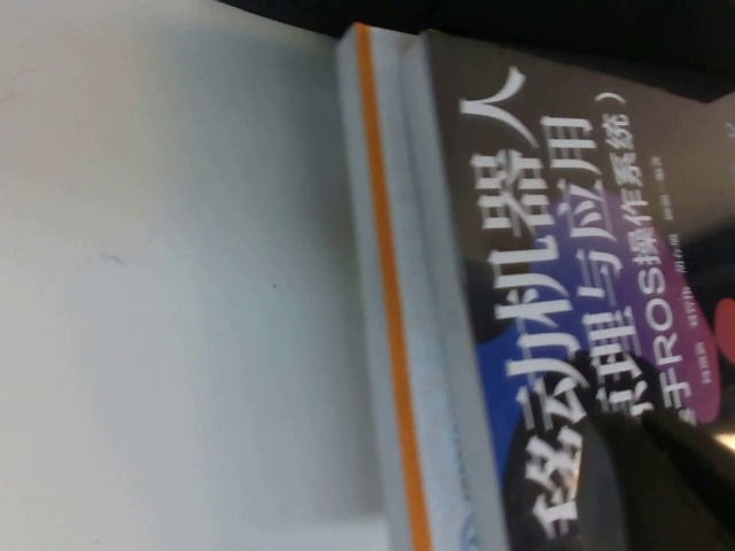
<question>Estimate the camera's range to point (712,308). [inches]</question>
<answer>It's about 10.9 in away.</answer>
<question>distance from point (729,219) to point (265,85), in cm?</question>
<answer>That's roughly 20.5 cm.</answer>
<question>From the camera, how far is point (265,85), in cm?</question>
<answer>That's 28.5 cm.</answer>
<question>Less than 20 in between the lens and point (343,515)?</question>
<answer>yes</answer>
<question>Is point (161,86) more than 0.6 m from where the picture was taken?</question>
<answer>no</answer>
